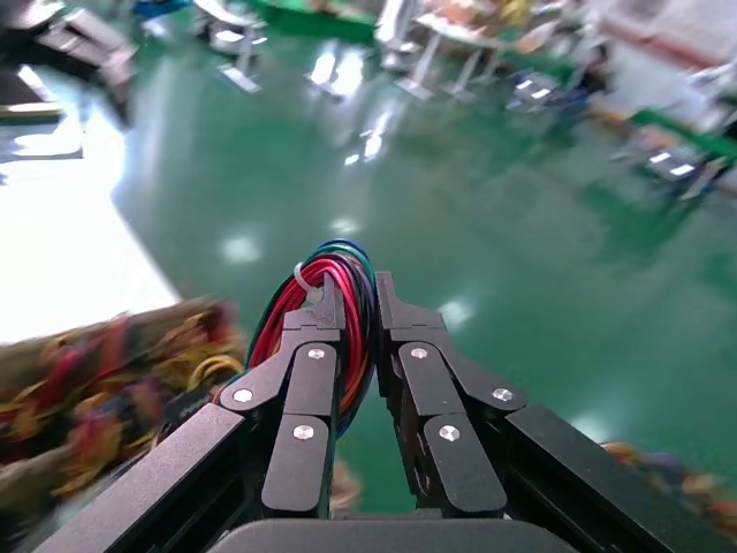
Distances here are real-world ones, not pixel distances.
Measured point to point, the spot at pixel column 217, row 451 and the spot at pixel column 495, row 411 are 51 mm apart.
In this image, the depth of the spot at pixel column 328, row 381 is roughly 100 mm.
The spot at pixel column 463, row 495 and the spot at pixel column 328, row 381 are 36 mm apart.
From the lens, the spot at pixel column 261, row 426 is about 95 mm away.
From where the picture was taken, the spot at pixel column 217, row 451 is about 83 mm away.
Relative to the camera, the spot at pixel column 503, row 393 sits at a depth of 100 mm.
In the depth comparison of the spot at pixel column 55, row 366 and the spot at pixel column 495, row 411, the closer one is the spot at pixel column 495, row 411.
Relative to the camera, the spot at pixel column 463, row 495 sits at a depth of 75 mm.
